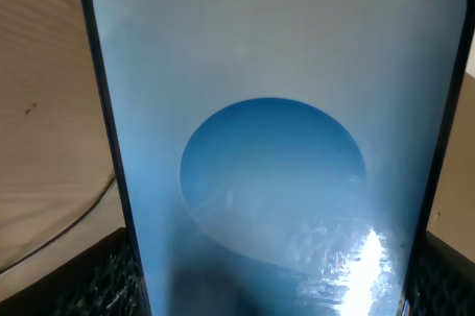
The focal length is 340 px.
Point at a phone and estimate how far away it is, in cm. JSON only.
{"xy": [280, 55], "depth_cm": 6.9}
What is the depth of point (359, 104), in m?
0.072
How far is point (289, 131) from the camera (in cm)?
7.5
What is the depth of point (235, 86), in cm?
7.1
